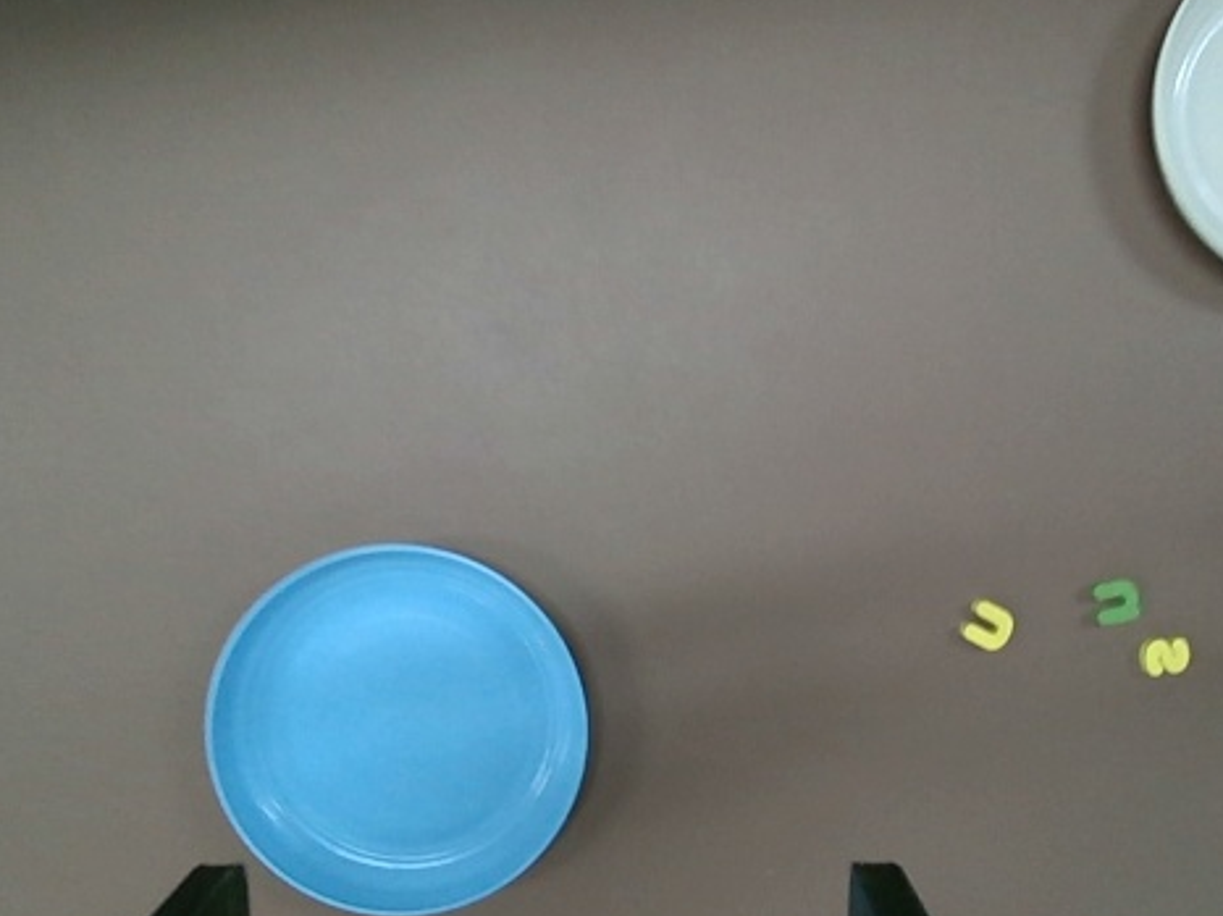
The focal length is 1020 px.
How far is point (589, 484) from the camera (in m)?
0.547
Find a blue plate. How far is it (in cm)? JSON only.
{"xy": [394, 709], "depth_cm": 54.5}
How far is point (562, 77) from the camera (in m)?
0.534
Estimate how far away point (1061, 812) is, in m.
0.568
